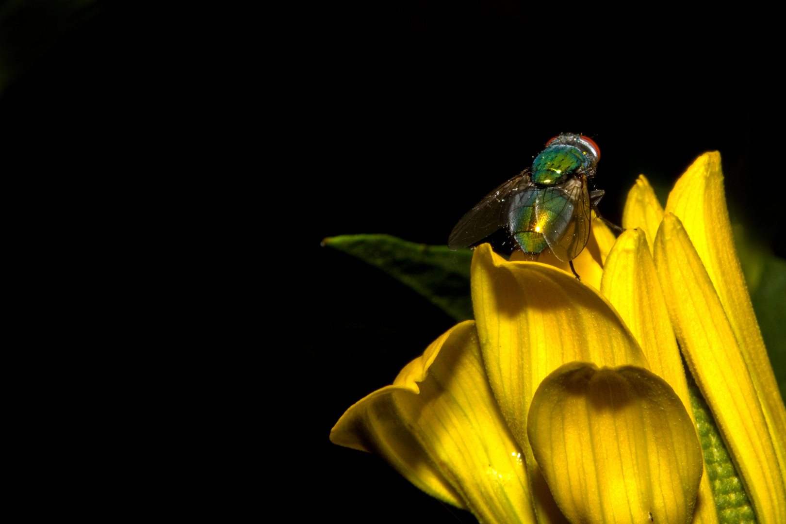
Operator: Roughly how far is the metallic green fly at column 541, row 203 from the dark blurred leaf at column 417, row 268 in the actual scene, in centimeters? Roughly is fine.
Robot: Approximately 1 centimeter
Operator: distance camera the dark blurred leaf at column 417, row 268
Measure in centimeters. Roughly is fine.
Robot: Approximately 7 centimeters
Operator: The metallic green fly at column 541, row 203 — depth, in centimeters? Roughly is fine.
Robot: Approximately 7 centimeters
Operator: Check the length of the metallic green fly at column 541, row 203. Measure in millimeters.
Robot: Approximately 12 millimeters
